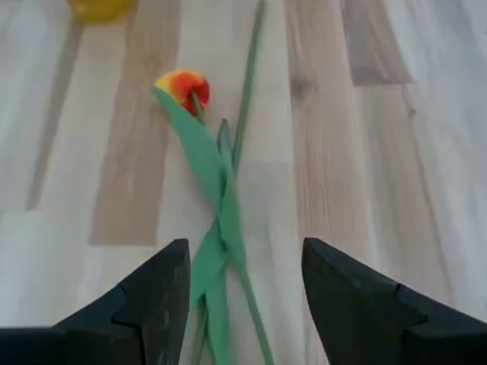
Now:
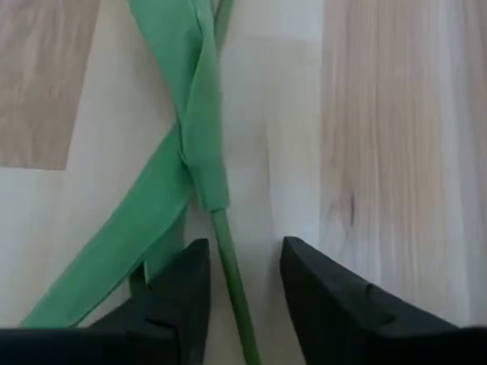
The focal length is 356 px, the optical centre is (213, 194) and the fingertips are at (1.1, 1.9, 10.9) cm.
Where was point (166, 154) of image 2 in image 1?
[211, 238]
